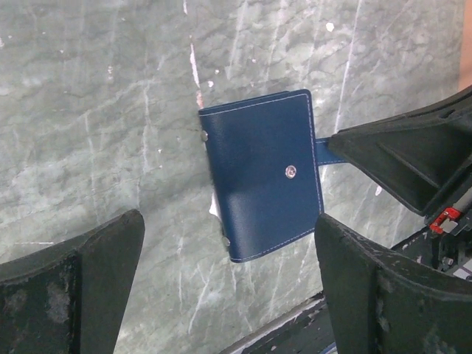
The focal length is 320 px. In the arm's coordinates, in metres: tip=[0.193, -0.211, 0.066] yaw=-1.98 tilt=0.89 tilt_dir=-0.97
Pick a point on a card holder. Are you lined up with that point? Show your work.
Card holder: pixel (266, 153)
Going straight down, the gripper lands at: (178, 192)
Error right in the picture ~ 0.053 m
Error up in the picture ~ 0.025 m
Picture right, in the arm's axes = (cos(yaw), sin(yaw)) = (cos(-1.98), sin(-1.98)) = (-0.398, -0.917)
Picture up, in the arm's axes = (-sin(yaw), cos(yaw)) = (0.917, -0.398)
Move = error right * picture right + error up * picture up = 0.053 * (-0.398, -0.917) + 0.025 * (0.917, -0.398) = (0.002, -0.059) m
Goal = tip + move = (0.193, -0.211) + (0.002, -0.059) = (0.195, -0.270) m
Length of the move = sqrt(0.002**2 + (-0.059)**2) = 0.059 m
Lined up (within 0.02 m)? 0.059 >= 0.02, so no
